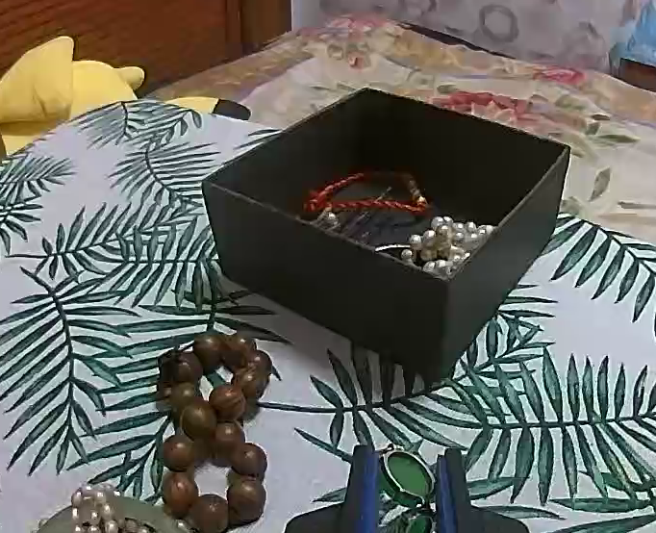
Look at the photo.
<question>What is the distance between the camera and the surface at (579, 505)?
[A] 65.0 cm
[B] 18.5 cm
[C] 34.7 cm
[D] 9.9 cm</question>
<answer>B</answer>
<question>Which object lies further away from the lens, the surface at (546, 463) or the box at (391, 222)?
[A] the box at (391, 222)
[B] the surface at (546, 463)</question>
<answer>A</answer>
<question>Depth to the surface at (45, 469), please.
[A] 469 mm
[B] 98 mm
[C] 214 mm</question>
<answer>C</answer>
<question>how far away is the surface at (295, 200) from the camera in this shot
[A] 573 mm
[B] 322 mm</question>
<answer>B</answer>
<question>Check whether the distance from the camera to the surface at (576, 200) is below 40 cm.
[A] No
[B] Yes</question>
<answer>A</answer>
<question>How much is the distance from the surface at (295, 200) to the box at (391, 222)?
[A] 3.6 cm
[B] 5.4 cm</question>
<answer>B</answer>
